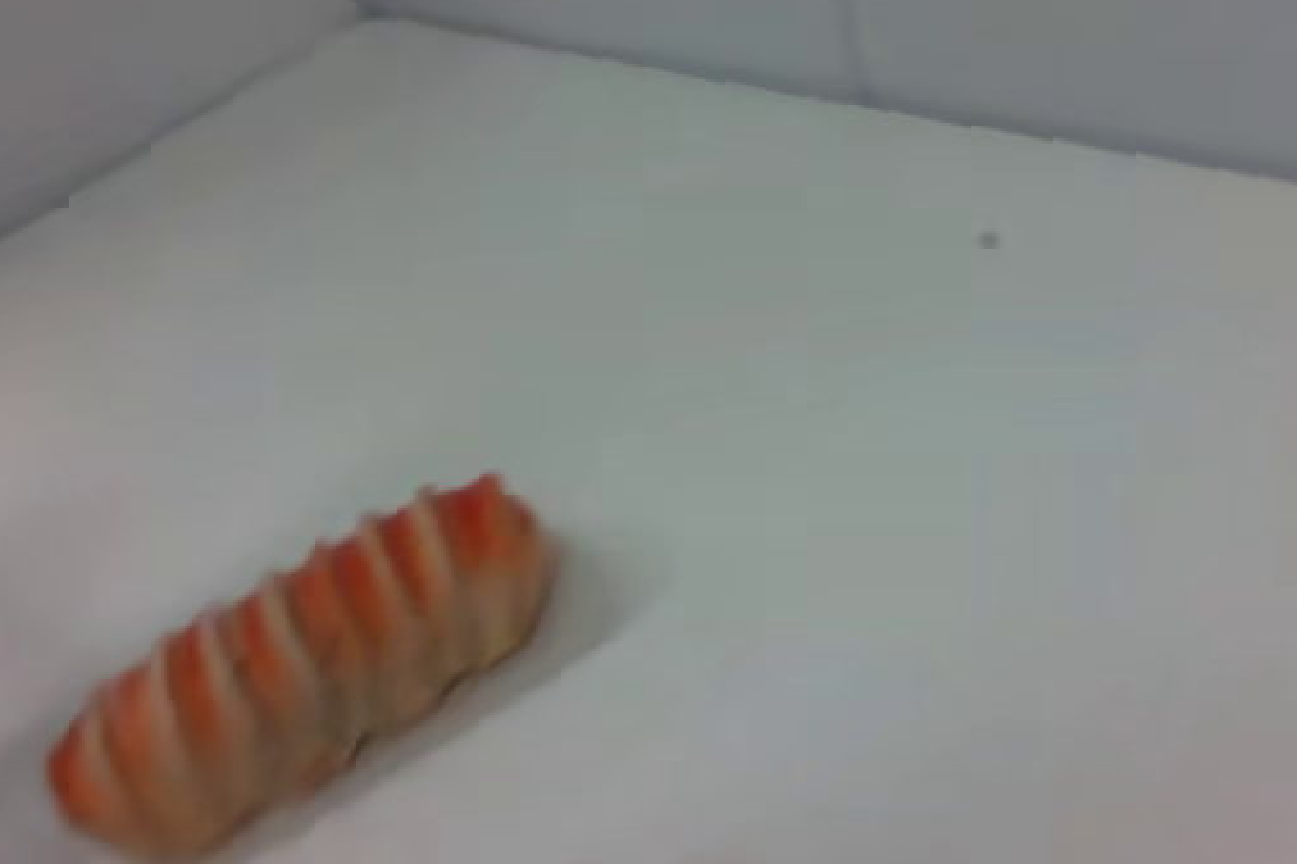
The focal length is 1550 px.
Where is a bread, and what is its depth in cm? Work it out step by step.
Position in the image: (260, 701)
Edge pixels: (70, 820), (537, 528)
Span in pixels = sqrt((537 - 70)**2 + (820 - 528)**2) = 551 px
True span ~ 14.3 cm
Distance from the camera = focal length * true span / span in pixels = 1550 * 14.3 / 551 = 40.2 cm
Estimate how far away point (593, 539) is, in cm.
45.3
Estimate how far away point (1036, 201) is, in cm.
50.7
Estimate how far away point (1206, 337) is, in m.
0.424
